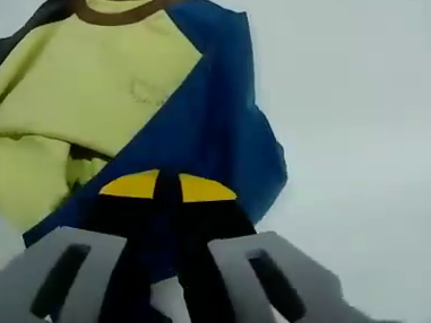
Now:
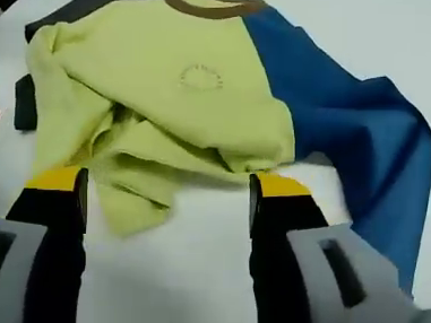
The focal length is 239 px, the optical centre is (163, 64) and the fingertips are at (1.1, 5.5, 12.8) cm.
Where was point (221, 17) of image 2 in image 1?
[138, 19]
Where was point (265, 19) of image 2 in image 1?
[190, 9]
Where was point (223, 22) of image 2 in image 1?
[142, 23]
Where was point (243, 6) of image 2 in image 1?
[157, 0]
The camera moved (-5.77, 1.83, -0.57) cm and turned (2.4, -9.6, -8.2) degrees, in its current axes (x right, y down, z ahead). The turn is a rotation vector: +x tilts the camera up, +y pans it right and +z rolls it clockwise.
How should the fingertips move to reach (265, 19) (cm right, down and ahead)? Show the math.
Same point in image 1: (190, 9)
Lens distortion: too large to triangulate
Estimated depth ≈ 24.2 cm
Right of the camera ≈ 11.2 cm
Down from the camera ≈ -4.9 cm
From the fingertips = (right, down, depth) - fingertips = (11.2, -4.9, 24.2) - (1.1, 5.5, 12.8) = (10.1, -10.4, 11.4) cm
Between the fingers? no
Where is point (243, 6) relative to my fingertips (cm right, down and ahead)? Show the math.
Same point in image 1: (157, 0)
Lens distortion: too large to triangulate
Estimated depth ≈ 26.5 cm
Right of the camera ≈ 9.5 cm
Down from the camera ≈ -6.9 cm
From the fingertips = (right, down, depth) - fingertips = (9.5, -6.9, 26.5) - (1.1, 5.5, 12.8) = (8.4, -12.4, 13.7) cm
Between the fingers? no
